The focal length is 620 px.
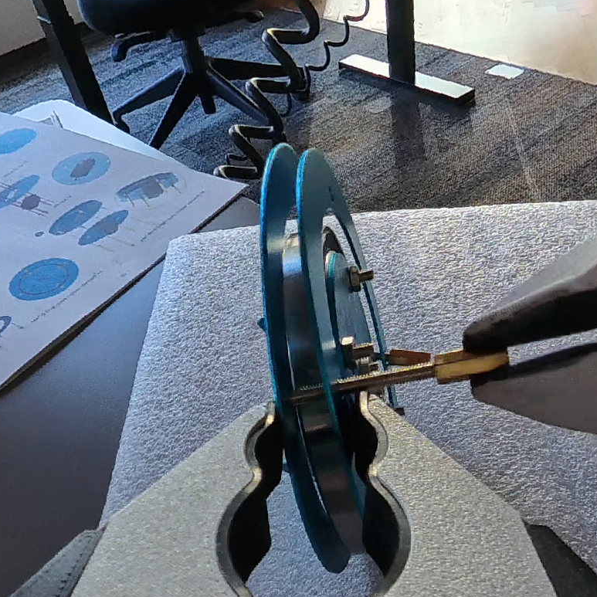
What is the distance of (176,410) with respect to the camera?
27.0 cm

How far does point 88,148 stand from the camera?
0.49 m

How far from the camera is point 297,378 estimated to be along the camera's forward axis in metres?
0.13

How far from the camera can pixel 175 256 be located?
0.37 meters

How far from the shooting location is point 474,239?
0.33 m

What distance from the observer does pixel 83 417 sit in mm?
280

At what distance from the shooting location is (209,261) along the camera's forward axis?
35.4 cm

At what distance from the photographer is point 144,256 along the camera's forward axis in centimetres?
38.0
